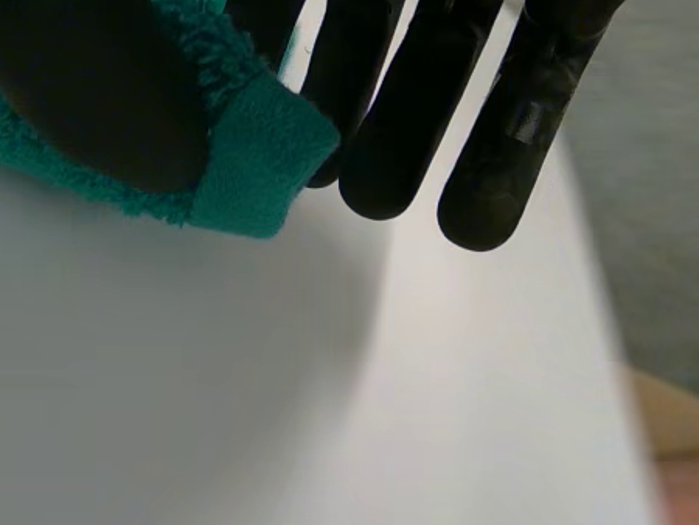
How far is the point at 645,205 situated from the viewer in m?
0.76

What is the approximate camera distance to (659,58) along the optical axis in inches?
25.46

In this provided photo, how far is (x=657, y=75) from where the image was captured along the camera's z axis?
658 mm

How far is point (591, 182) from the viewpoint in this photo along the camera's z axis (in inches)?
29.59

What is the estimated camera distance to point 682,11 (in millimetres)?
615

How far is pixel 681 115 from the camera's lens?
68.1cm

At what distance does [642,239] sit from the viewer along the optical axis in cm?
78.9

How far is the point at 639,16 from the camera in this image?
625 mm
